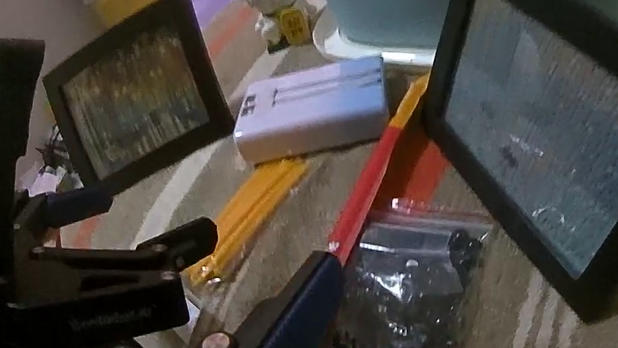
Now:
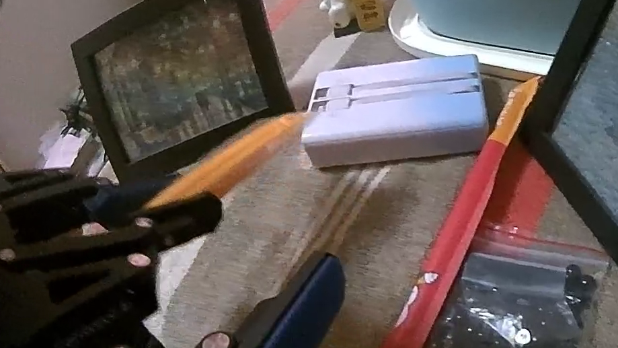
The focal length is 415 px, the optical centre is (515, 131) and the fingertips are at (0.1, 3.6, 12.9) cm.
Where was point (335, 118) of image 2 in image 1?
[260, 118]
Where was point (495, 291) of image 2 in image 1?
[388, 254]
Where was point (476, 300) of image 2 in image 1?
[371, 264]
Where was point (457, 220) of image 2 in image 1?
[358, 197]
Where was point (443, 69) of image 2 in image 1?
[352, 69]
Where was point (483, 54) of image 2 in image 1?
[393, 54]
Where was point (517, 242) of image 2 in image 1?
[413, 213]
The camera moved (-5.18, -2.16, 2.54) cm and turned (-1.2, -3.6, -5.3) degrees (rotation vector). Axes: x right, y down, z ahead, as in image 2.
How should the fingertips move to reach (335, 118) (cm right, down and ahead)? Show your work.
Same point in image 1: (260, 118)
Lens distortion: too large to triangulate
Estimated depth: about 24.5 cm
Right of the camera: about -11.4 cm
Down from the camera: about -0.8 cm
Offset = (right, down, depth) - fingertips = (-11.4, -0.8, 24.5) - (0.1, 3.6, 12.9) = (-11.5, -4.4, 11.6) cm
Between the fingers? no
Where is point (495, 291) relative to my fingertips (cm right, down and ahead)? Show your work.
Same point in image 1: (388, 254)
Lens distortion: too large to triangulate
Estimated depth: about 19.6 cm
Right of the camera: about -1.0 cm
Down from the camera: about 8.0 cm
Offset = (right, down, depth) - fingertips = (-1.0, 8.0, 19.6) - (0.1, 3.6, 12.9) = (-1.1, 4.4, 6.7) cm
Between the fingers? no
